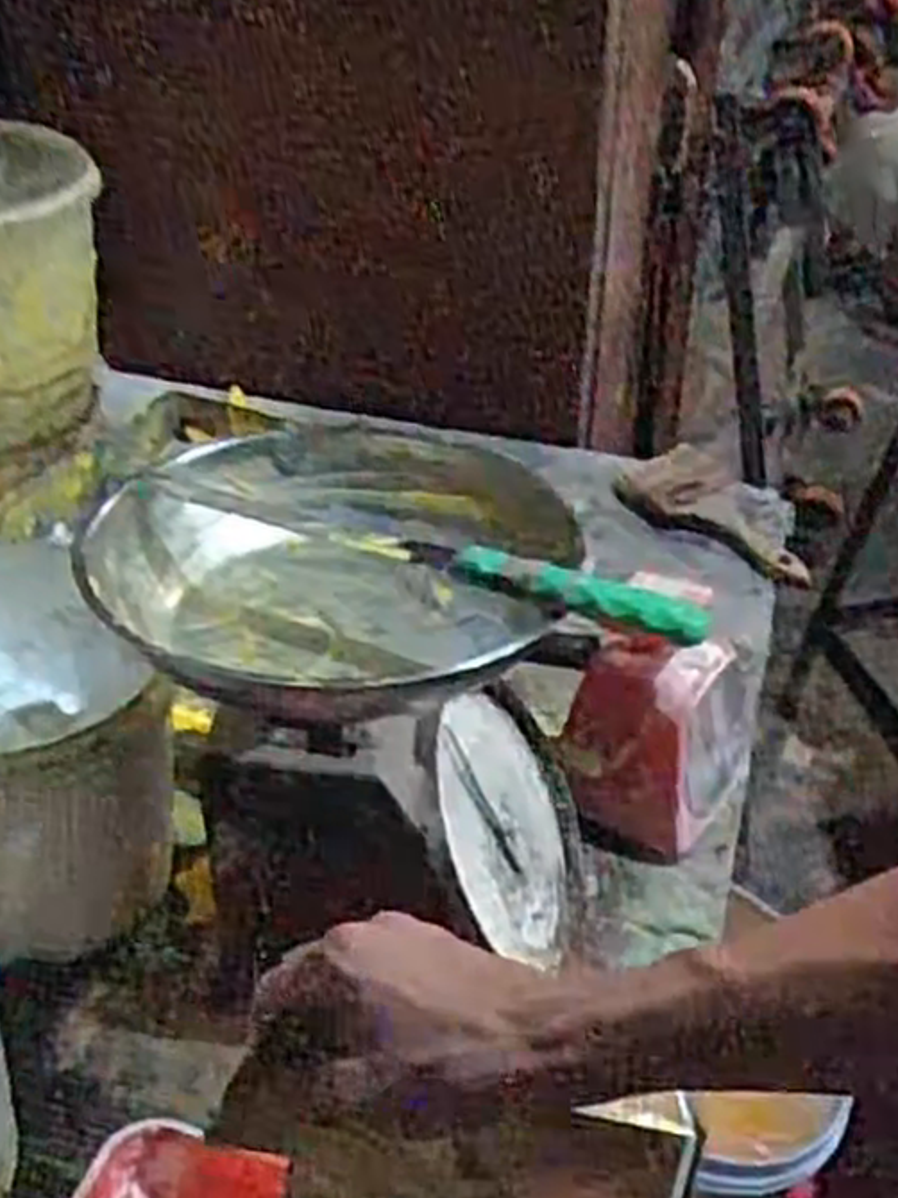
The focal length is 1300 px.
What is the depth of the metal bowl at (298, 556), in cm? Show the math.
Edges: (71, 552), (585, 552)
True size ≈ 28.4 cm
Apparent size = 585 - 71 = 514 px
Distance = focal length * true size / apparent size = 1300 * 28.4 / 514 = 71.8 cm
